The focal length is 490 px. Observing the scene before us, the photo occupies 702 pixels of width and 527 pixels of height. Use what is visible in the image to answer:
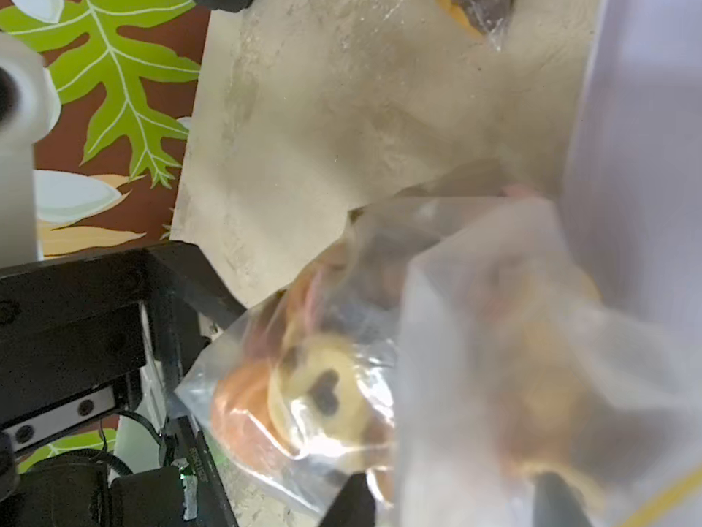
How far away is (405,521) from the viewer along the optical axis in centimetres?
9.9

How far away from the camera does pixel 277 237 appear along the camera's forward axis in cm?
40.9

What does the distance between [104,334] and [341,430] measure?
0.399 ft

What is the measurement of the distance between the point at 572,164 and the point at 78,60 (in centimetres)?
59.9

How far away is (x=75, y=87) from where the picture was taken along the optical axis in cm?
61.5

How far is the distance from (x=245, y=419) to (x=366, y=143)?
187 millimetres

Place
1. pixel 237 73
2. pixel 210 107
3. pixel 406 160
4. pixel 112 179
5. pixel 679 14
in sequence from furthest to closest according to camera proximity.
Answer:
pixel 112 179 > pixel 210 107 > pixel 237 73 > pixel 406 160 > pixel 679 14

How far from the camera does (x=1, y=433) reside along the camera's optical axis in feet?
0.621

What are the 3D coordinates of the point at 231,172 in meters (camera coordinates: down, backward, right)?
(-0.084, -0.505, -0.110)

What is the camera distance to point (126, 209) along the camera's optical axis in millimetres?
698

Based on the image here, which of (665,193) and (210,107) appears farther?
(210,107)

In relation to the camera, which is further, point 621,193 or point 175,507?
point 175,507

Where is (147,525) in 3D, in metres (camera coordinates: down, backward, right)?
(0.209, -0.491, -0.168)

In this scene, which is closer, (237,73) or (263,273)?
(263,273)

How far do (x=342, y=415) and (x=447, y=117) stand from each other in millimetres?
158

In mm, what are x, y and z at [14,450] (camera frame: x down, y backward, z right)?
(56, -194, -107)

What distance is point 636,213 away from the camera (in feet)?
0.504

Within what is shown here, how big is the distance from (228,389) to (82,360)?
2.70 inches

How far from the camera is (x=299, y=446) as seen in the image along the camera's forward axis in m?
0.147

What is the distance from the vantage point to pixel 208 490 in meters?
0.494

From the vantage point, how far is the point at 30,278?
19.1cm

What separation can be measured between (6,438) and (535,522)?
17.5 cm

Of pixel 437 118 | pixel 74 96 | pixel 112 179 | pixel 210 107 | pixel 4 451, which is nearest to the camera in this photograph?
pixel 4 451
